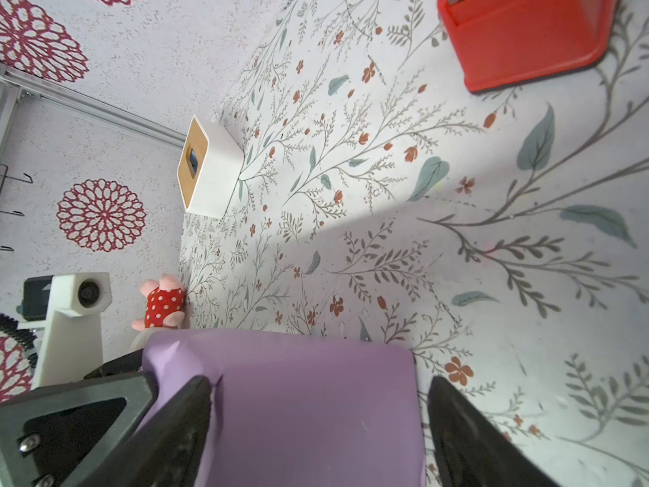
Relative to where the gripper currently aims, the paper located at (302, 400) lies 0.8 centimeters to the left and 2.7 centimeters down.
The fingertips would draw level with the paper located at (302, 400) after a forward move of 1.6 centimeters.
